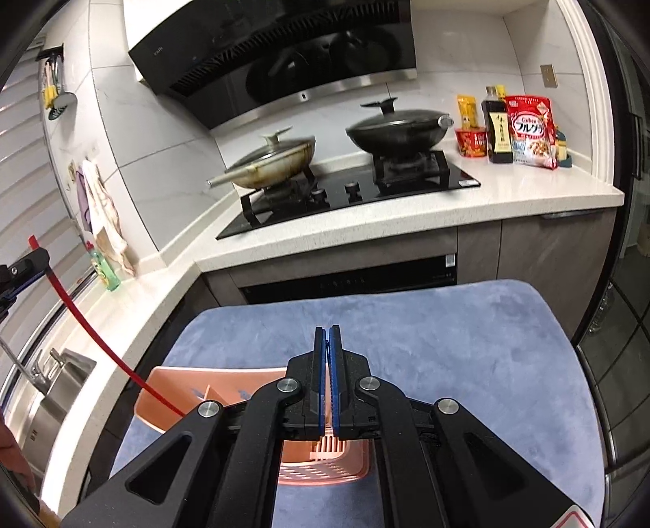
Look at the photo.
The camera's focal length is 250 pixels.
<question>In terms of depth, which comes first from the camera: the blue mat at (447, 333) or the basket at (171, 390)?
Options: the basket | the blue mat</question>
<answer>the basket</answer>
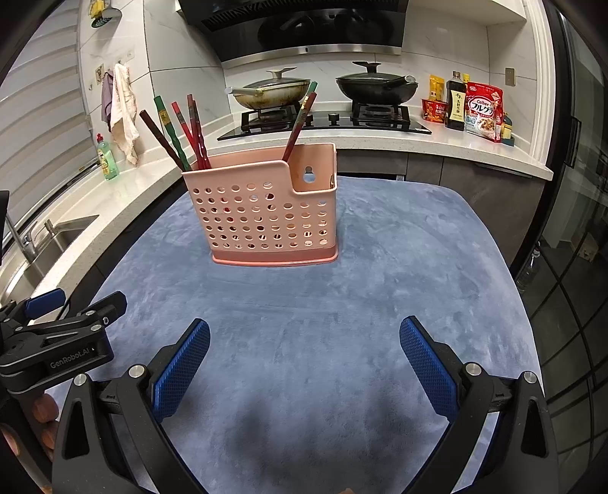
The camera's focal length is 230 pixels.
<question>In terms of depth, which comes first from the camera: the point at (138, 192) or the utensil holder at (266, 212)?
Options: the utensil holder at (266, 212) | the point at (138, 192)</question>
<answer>the utensil holder at (266, 212)</answer>
